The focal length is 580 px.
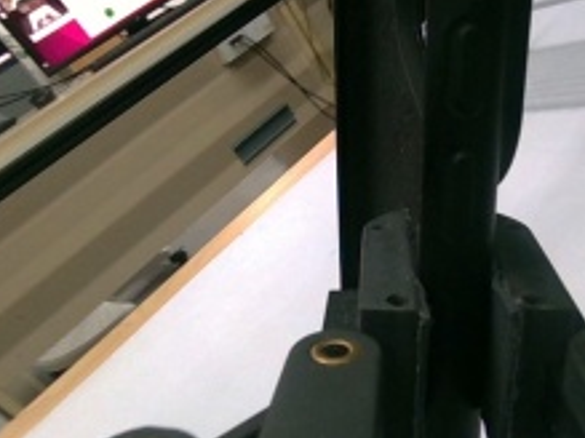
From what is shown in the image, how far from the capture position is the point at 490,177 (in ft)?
0.259

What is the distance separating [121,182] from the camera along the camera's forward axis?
4.885 feet

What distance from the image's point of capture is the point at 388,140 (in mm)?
124

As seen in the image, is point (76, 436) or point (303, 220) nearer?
point (76, 436)

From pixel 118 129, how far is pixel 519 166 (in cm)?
127.4

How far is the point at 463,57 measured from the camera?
0.074 metres

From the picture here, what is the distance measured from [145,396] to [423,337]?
0.329 metres

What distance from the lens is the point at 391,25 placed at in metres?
0.110

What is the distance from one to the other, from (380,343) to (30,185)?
1.440m

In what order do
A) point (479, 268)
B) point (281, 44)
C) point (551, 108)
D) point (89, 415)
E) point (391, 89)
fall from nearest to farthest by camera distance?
1. point (479, 268)
2. point (391, 89)
3. point (551, 108)
4. point (89, 415)
5. point (281, 44)

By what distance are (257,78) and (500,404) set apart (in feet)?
5.292

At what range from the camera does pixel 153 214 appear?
153.8 cm

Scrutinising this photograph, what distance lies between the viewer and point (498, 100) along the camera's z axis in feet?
0.249

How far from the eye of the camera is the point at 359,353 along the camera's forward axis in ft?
0.233

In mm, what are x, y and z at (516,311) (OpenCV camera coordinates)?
(29, 12, 72)

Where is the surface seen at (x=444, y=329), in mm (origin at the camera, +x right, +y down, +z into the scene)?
(23, 17, 86)

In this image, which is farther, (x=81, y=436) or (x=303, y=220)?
(x=303, y=220)

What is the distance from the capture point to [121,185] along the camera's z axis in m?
1.490

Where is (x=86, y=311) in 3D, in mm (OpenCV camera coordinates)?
(-484, 222, 1481)

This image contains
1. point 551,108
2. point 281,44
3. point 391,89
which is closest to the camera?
point 391,89

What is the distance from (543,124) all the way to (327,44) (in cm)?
144.4

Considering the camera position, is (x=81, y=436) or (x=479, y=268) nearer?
(x=479, y=268)

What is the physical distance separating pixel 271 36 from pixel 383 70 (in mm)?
1592
